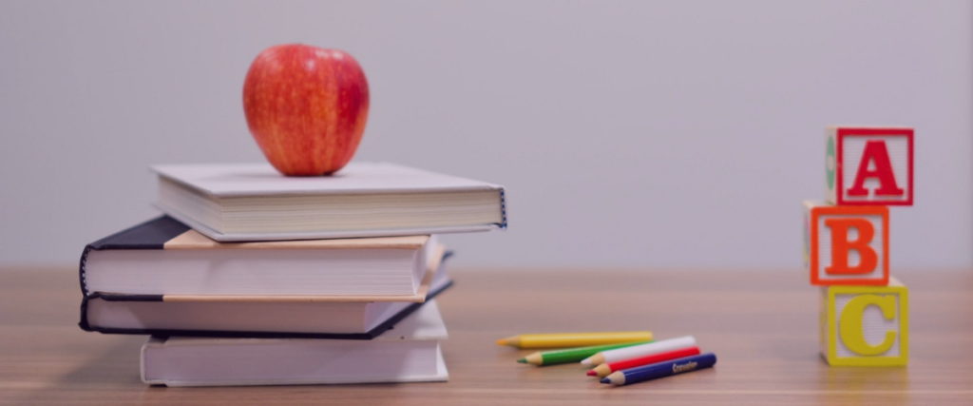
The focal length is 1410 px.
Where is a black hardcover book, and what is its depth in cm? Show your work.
Pixel: (248, 303)
Opposite edges: (82, 286), (447, 286)
Span in pixels = 447 - 82 = 365 px
True span ~ 20.5 cm
Depth = focal length * true span / span in pixels = 1410 * 20.5 / 365 = 79.2 cm
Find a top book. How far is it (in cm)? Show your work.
Pixel: (324, 201)
Opposite edges: (158, 198), (505, 209)
Span in pixels = sqrt((505 - 158)**2 + (209 - 198)**2) = 347 px
True span ~ 19.8 cm
Depth = focal length * true span / span in pixels = 1410 * 19.8 / 347 = 80.5 cm
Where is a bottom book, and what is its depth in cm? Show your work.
Pixel: (302, 357)
Opposite edges: (143, 365), (440, 351)
Span in pixels = sqrt((440 - 143)**2 + (365 - 351)**2) = 297 px
True span ~ 16.9 cm
Depth = focal length * true span / span in pixels = 1410 * 16.9 / 297 = 80.2 cm
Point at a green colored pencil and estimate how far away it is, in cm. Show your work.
Pixel: (571, 354)
Opposite edges: (517, 361), (652, 340)
Span in pixels = sqrt((652 - 517)**2 + (361 - 340)**2) = 137 px
True span ~ 8.1 cm
Depth = focal length * true span / span in pixels = 1410 * 8.1 / 137 = 83.4 cm
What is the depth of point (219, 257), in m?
0.776
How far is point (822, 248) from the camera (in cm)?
84.4
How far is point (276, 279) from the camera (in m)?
0.776
